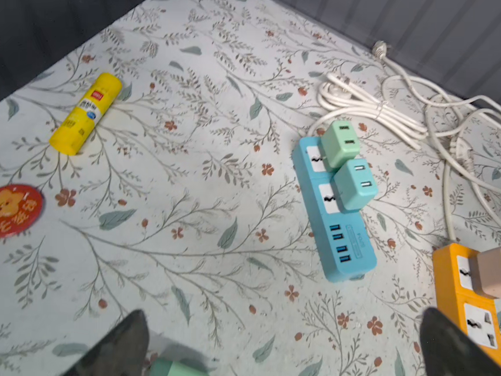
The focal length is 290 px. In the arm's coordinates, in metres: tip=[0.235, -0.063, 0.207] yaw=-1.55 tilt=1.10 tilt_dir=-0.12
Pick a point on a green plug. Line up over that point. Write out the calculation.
Green plug: at (340, 141)
Spot straight below the gripper: (218, 362)
Offset right in the image ≈ 0.100 m
Offset up in the image ≈ 0.186 m
Image right, in the arm's axes = (cos(yaw), sin(yaw)) = (cos(-1.55), sin(-1.55)) = (0.021, -1.000)
Image up, in the arm's axes = (-sin(yaw), cos(yaw)) = (1.000, 0.021)
Move = offset right * image right + offset up * image up = 0.100 * (0.021, -1.000) + 0.186 * (1.000, 0.021) = (0.188, -0.096) m
Goal = tip + move = (0.235, -0.063) + (0.188, -0.096) = (0.423, -0.159) m
Length of the move = sqrt(0.188^2 + (-0.096)^2) = 0.211 m
Lined up before the move (within 0.02 m)? 0.211 >= 0.02, so no
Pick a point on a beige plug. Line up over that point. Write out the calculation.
Beige plug: at (499, 271)
Spot straight below the gripper: (218, 362)
Offset right in the image ≈ 0.267 m
Offset up in the image ≈ 0.070 m
Image right, in the arm's axes = (cos(yaw), sin(yaw)) = (cos(-1.55), sin(-1.55)) = (0.021, -1.000)
Image up, in the arm's axes = (-sin(yaw), cos(yaw)) = (1.000, 0.021)
Move = offset right * image right + offset up * image up = 0.267 * (0.021, -1.000) + 0.070 * (1.000, 0.021) = (0.076, -0.266) m
Goal = tip + move = (0.235, -0.063) + (0.076, -0.266) = (0.311, -0.329) m
Length of the move = sqrt(0.076^2 + (-0.266)^2) = 0.277 m
Lined up before the move (within 0.02 m)? 0.277 >= 0.02, so no
